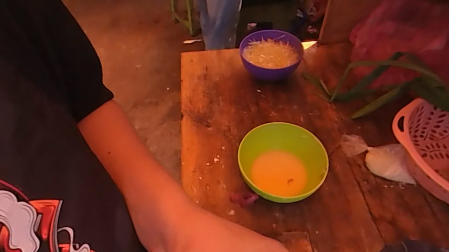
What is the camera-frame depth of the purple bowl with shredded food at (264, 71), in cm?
71.7
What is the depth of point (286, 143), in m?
0.477
